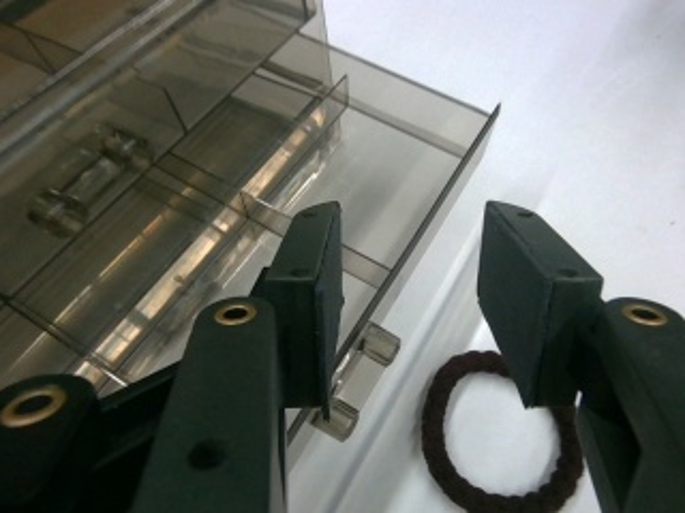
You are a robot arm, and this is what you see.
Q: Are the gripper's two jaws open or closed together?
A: The gripper's jaws are open, with a gap between them.
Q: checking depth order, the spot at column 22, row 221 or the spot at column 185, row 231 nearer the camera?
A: The spot at column 22, row 221.
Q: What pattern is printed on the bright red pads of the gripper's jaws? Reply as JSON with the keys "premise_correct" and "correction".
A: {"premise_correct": false, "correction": "The gripper's jaw pads are dark, nearly black, not bright red, and no printed pattern is visible on them."}
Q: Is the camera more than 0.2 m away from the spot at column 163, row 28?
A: No.
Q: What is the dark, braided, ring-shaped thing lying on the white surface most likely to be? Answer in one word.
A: Scrunchie
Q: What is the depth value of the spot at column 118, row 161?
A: Approximately 0.134 m.
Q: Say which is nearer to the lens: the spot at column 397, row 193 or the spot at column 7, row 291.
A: The spot at column 7, row 291.
